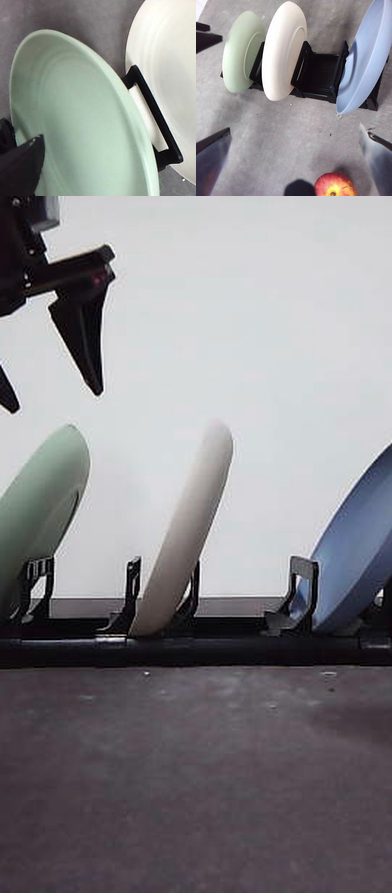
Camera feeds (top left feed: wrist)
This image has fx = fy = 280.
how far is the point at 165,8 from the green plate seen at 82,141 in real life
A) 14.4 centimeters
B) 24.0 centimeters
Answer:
A
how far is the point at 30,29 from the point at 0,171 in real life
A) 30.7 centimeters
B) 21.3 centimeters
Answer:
A
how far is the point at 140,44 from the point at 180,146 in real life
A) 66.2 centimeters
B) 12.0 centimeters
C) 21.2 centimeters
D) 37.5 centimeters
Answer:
B
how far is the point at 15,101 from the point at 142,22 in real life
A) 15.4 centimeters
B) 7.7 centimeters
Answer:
A
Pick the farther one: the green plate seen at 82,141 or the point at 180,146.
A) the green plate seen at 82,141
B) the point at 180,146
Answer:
B
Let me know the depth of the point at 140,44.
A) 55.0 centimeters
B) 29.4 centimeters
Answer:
B
